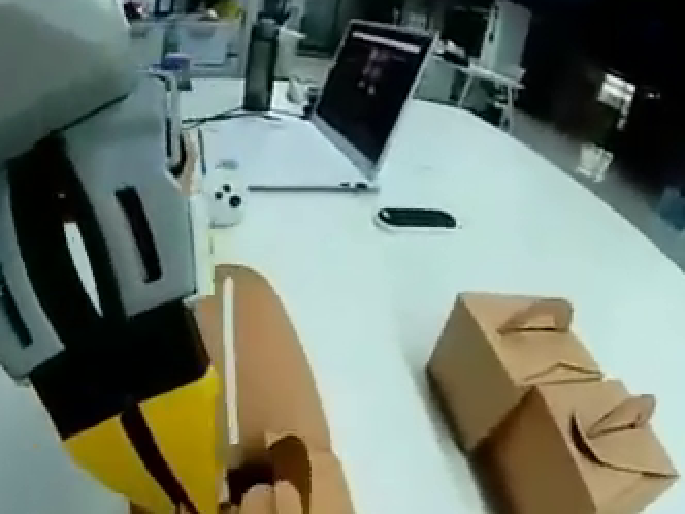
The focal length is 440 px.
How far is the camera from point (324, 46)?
554.0cm

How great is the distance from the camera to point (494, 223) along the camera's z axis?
26.61 inches

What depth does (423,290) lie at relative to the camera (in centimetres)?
47.2

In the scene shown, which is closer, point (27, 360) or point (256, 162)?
point (27, 360)

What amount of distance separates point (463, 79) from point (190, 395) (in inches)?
229.31

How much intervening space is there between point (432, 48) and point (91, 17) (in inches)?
23.05

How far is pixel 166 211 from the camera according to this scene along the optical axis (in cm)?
10.7

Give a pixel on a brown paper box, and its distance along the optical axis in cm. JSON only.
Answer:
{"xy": [267, 401], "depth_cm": 17.9}

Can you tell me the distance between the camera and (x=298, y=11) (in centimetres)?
530.8

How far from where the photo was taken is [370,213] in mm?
613

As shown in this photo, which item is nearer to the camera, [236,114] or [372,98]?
[372,98]

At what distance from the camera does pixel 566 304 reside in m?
0.288

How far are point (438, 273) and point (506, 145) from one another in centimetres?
91.7

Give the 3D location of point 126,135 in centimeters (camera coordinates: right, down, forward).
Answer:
(-5.6, -3.5, 10.3)

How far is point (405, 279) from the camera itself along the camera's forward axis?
48.3cm

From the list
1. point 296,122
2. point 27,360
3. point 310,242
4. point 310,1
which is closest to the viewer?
point 27,360

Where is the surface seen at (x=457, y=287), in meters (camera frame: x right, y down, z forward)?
(0.132, 0.033, 0.491)

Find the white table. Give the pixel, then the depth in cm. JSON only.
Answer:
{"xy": [545, 246], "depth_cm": 65.4}

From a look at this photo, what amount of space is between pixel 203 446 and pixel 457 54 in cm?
602.5
